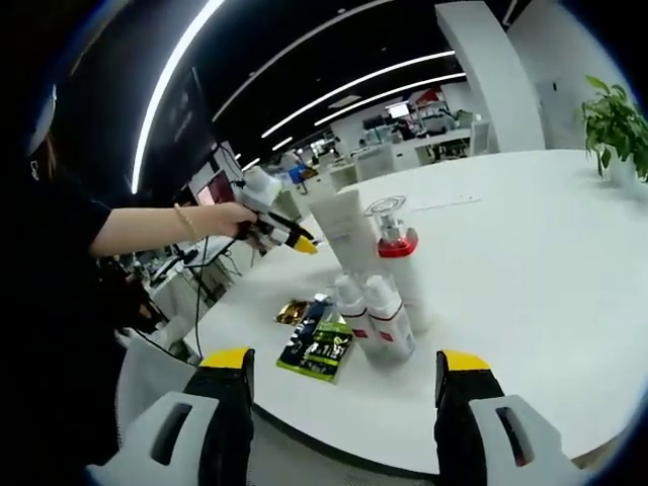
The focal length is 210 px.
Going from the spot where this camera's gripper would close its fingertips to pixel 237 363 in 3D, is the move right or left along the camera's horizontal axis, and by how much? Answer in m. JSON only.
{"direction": "left", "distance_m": 0.060}

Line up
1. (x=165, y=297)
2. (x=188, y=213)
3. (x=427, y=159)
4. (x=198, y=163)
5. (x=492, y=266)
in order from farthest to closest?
(x=427, y=159) > (x=165, y=297) > (x=198, y=163) > (x=188, y=213) > (x=492, y=266)

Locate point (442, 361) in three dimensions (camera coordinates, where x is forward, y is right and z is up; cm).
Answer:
(9.1, 5.5, -5.7)

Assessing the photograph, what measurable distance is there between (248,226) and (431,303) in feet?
1.139

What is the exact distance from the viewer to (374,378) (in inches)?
8.52

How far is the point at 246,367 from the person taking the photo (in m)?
0.087

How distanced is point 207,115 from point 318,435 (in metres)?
0.835

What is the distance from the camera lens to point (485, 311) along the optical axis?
0.218 meters

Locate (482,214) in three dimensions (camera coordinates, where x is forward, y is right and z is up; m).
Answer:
(0.406, 0.336, 0.090)

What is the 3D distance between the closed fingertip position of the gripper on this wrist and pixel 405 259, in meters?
0.099

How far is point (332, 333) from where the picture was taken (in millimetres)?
302

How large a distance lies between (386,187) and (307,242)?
0.632 meters

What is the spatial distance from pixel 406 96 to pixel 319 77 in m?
2.404

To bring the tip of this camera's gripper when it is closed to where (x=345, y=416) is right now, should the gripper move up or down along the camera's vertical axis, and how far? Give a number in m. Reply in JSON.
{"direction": "down", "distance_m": 0.124}

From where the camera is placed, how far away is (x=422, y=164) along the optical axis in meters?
2.230

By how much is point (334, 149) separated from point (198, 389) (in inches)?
231.81

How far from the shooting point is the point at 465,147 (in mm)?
2350

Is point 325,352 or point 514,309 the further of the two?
point 325,352

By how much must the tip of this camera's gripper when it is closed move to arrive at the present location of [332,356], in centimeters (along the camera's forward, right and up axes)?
(13.8, -1.7, -8.5)

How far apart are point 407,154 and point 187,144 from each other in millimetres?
2151

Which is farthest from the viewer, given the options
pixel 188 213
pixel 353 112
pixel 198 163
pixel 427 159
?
pixel 353 112

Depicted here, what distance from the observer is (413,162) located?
2.146 metres

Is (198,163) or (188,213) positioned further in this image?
(198,163)

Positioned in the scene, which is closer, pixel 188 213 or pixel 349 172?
pixel 188 213

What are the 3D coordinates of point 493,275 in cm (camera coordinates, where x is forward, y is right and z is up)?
(25.6, 23.4, -3.4)

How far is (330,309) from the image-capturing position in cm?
35.3

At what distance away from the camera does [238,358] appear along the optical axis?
90 millimetres
